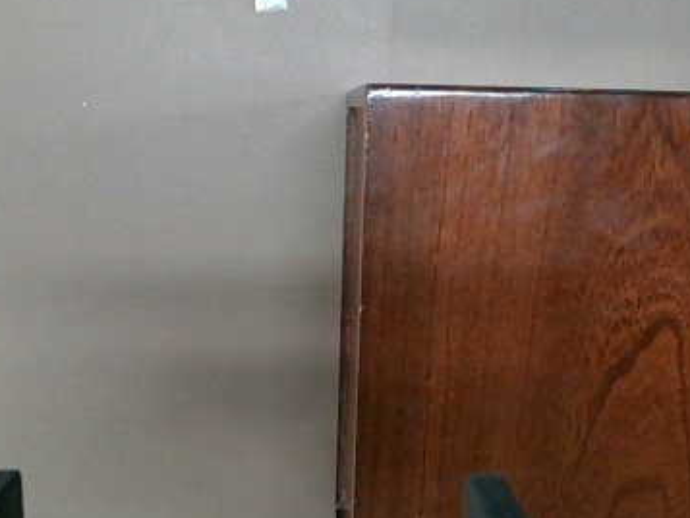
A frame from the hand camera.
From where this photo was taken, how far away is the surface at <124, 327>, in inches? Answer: 23.2 in
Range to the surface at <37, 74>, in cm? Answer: 54.8 cm
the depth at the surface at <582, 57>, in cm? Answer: 57.1 cm
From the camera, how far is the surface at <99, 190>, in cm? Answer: 56.8 cm
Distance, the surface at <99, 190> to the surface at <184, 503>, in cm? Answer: 26.5 cm
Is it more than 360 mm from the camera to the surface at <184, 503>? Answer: Yep
